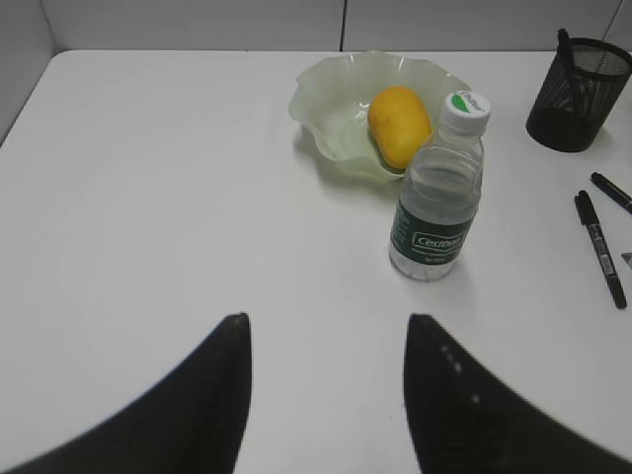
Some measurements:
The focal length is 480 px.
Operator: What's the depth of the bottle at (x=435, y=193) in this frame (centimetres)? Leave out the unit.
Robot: 35.7
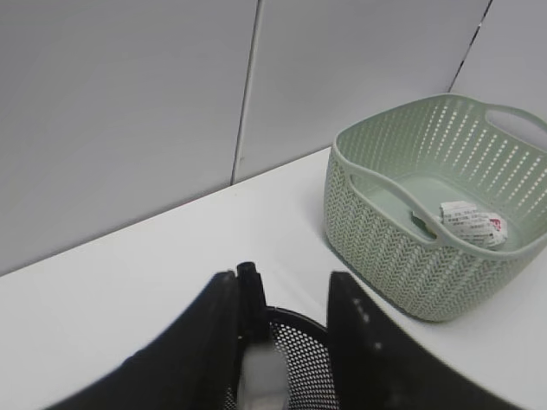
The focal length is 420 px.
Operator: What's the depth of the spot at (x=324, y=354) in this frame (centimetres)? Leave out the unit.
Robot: 17.5
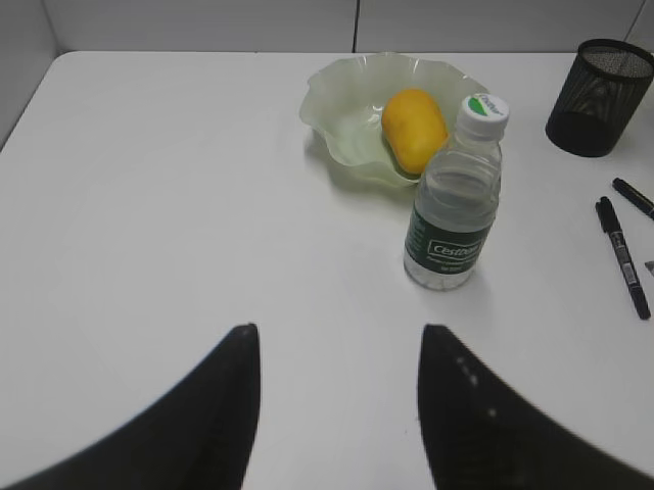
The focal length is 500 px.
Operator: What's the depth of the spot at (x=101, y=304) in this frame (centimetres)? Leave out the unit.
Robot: 40.4
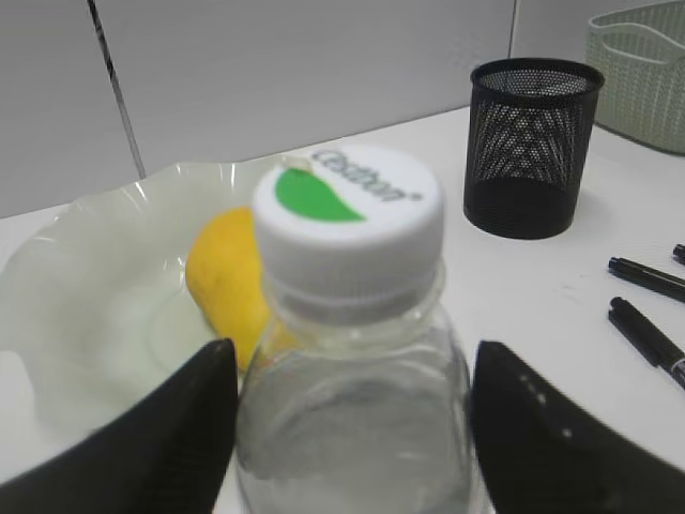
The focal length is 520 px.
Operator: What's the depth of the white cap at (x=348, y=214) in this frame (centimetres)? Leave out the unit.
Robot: 7.9
